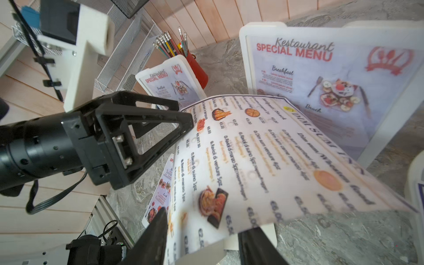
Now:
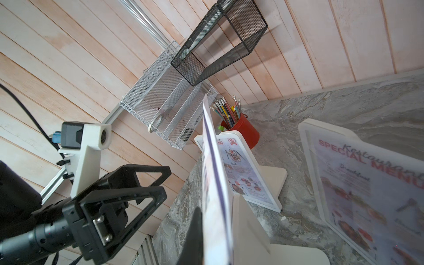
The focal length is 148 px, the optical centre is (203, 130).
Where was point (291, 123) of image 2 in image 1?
[236, 61]
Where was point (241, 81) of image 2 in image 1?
[187, 17]
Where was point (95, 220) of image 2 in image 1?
moved
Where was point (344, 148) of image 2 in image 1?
[276, 43]
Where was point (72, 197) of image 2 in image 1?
moved
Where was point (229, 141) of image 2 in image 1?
[174, 69]
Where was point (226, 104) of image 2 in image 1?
[171, 40]
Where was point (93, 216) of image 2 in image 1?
moved
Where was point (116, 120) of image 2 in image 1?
[16, 62]
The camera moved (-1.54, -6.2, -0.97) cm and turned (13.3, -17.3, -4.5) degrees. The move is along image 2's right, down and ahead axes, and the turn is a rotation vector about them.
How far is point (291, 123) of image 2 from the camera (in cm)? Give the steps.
Same point in image 1: (236, 61)
Lens distortion: small, but non-square pixels can throw off triangulation
Depth ≈ 47.9 cm
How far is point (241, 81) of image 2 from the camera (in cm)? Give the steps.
Same point in image 1: (187, 17)
Lens distortion: small, but non-square pixels can throw off triangulation
Depth ≈ 68.0 cm
